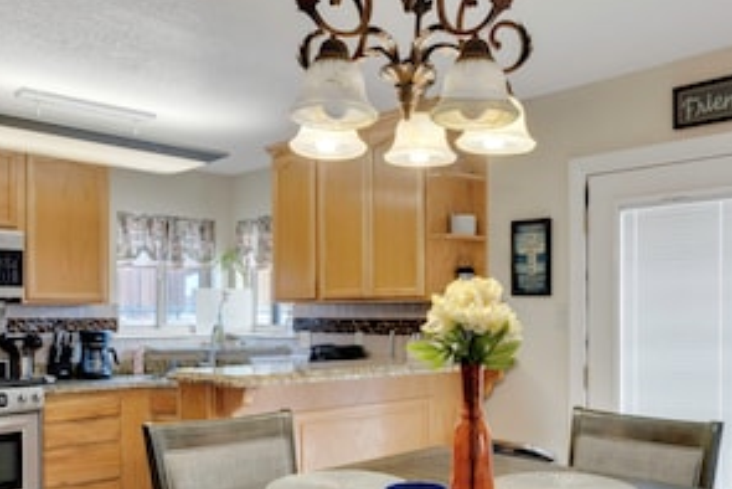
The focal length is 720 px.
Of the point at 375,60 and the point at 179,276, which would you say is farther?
the point at 179,276

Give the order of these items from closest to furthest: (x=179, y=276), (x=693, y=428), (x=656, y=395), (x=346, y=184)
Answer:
1. (x=693, y=428)
2. (x=656, y=395)
3. (x=346, y=184)
4. (x=179, y=276)

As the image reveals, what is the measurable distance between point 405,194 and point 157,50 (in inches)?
56.9

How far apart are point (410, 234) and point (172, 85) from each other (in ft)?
4.54

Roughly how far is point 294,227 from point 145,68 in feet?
5.08

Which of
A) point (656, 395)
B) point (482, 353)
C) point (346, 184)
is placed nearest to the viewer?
point (482, 353)

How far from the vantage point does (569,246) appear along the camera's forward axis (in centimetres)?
338

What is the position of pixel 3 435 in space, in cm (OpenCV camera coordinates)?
(-189, 101, 376)

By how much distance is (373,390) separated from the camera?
3.46 metres

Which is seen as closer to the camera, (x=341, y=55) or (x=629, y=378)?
(x=341, y=55)

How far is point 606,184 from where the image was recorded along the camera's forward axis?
3.26 metres

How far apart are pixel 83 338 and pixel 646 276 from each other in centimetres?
348

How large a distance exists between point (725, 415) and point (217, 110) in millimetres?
2895

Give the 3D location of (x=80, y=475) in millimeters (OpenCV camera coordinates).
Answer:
(-1621, 1327, 4052)

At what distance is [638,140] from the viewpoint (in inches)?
125

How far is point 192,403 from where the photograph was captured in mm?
3225

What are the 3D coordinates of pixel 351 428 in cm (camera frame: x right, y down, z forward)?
(-7, 88, 335)

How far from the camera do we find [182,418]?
3365mm

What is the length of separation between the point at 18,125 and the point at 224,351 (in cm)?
222

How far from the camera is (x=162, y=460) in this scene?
200cm

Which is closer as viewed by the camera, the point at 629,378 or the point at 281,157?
the point at 629,378

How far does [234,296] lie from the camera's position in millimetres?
4887

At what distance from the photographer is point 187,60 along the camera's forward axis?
3199 mm
